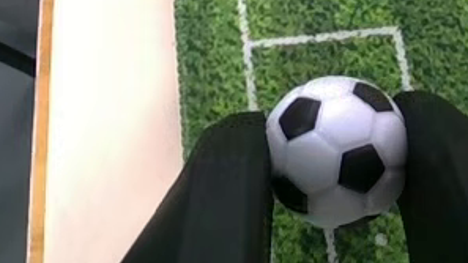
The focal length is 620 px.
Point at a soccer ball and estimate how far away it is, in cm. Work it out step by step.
Position in the image: (338, 148)
Edges: (329, 76), (348, 224)
Size in the image = sqrt((348 - 329)**2 + (224 - 76)**2) = 149 px
True size ~ 2.2 cm
Depth = focal length * true size / size in the image = 620 * 2.2 / 149 = 9.2 cm
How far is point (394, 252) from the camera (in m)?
0.111
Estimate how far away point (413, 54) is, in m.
0.126
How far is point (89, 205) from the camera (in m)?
0.114
